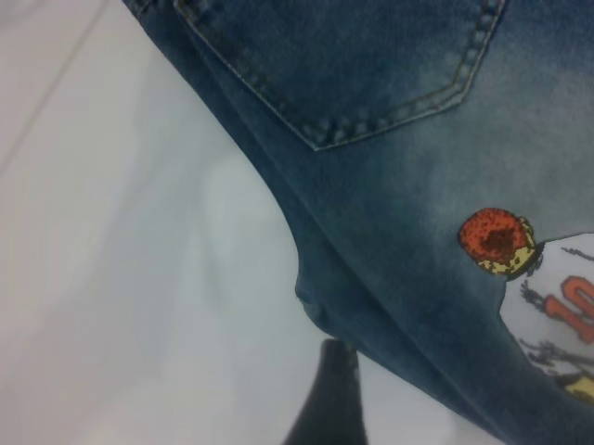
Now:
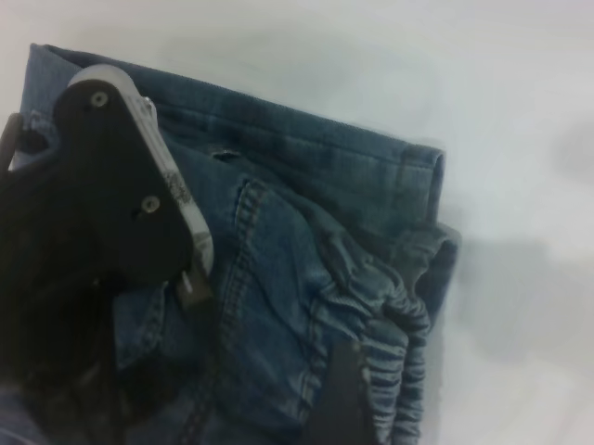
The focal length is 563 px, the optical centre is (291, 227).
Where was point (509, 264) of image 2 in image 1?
out of view
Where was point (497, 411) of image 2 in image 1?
out of view
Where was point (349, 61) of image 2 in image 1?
out of view
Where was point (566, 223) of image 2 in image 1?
out of view
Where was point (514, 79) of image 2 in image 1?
out of view
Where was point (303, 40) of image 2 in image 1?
out of view
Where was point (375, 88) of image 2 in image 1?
out of view
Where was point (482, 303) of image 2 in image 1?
out of view
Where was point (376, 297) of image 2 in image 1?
out of view
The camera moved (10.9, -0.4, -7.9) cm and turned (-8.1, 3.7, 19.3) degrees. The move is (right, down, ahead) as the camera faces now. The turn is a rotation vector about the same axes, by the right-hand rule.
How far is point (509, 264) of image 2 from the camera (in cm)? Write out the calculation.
Same point in image 1: out of view, so can't triangulate
Estimated depth ≈ 27.9 cm
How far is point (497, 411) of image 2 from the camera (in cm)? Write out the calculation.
Same point in image 1: out of view, so can't triangulate
Estimated depth ≈ 28.3 cm
